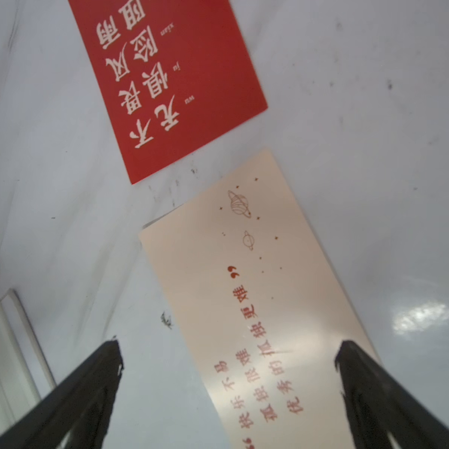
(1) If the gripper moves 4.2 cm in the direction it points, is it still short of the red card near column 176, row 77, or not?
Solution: yes
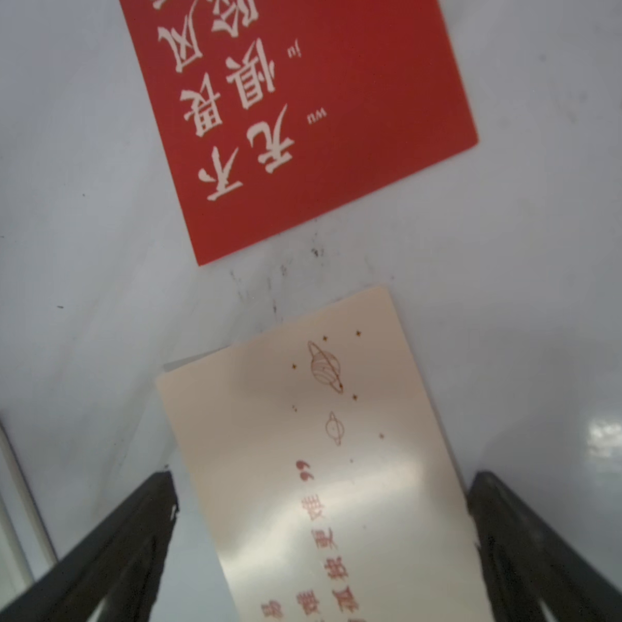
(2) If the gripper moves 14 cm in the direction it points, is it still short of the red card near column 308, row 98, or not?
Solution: no
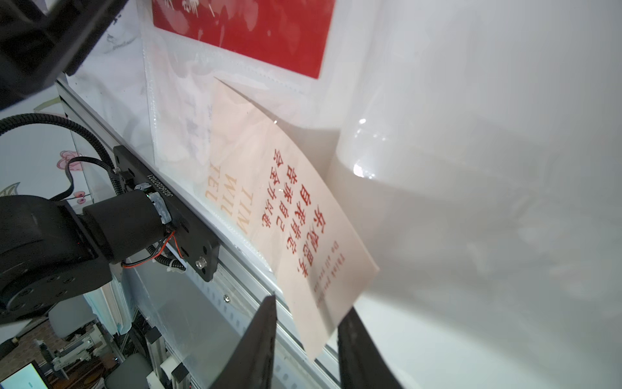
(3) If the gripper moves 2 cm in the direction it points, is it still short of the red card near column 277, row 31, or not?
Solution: yes
